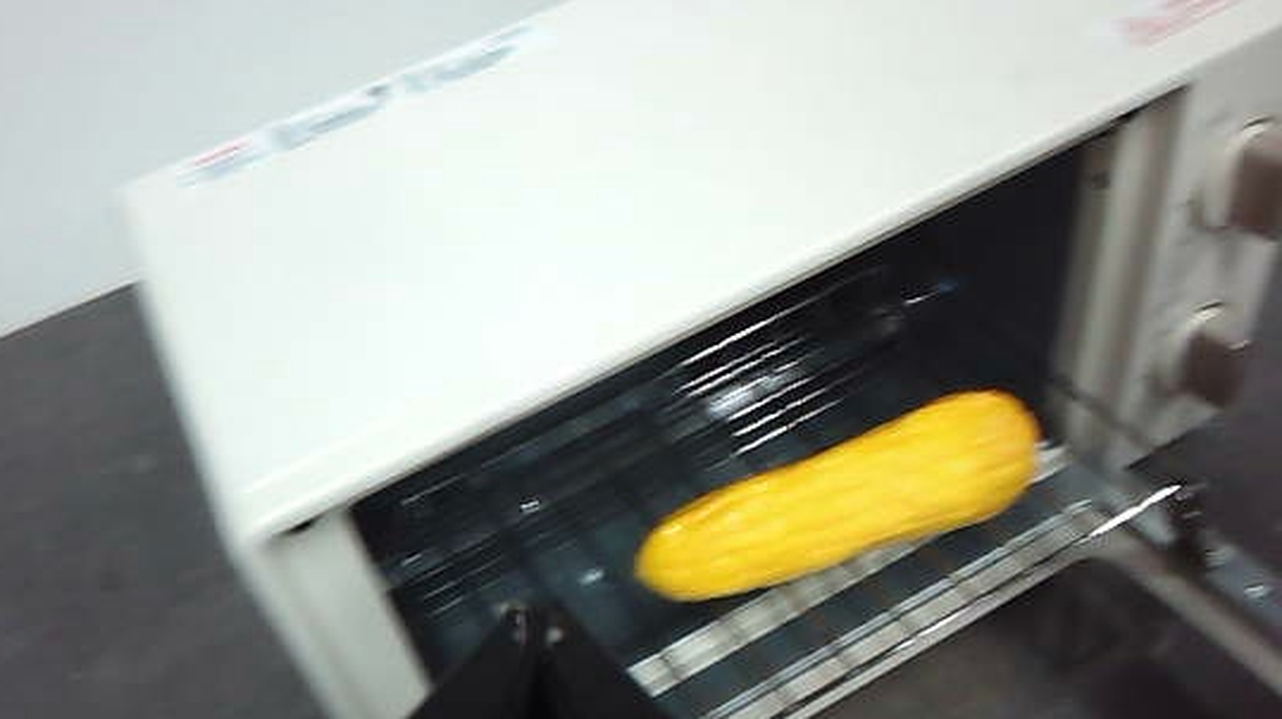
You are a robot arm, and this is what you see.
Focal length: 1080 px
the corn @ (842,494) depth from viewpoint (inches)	13.4
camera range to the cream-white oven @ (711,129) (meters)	0.342
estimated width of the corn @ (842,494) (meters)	0.035
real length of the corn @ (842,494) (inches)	5.3
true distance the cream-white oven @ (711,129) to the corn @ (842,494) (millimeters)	122
